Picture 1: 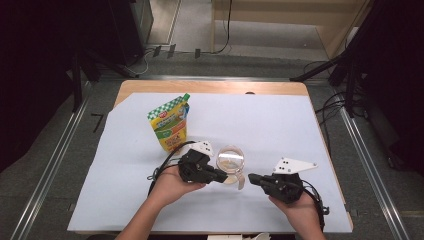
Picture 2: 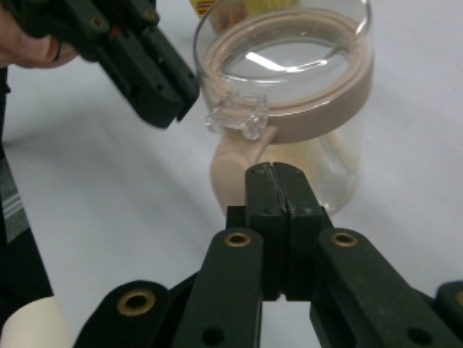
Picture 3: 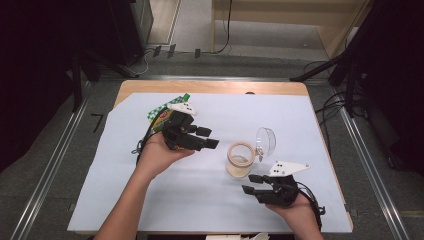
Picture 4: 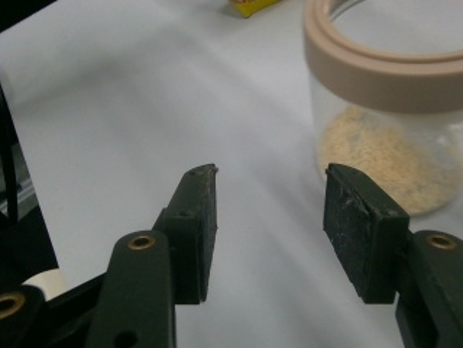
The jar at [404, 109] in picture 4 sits 9.5cm from the camera.
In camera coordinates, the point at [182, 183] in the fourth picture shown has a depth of 9.3cm.
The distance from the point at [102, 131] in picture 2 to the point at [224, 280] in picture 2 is 27.3cm.
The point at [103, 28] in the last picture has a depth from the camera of 36.4cm.
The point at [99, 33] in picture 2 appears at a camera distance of 13.7cm.
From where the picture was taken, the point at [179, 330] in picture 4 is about 15.7cm away.
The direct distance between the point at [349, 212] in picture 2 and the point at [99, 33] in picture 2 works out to 16.1cm.
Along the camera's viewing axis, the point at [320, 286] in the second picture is 7.1cm out.
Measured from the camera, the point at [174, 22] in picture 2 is 38.5cm away.
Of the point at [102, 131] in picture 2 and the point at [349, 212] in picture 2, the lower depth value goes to the point at [349, 212] in picture 2.
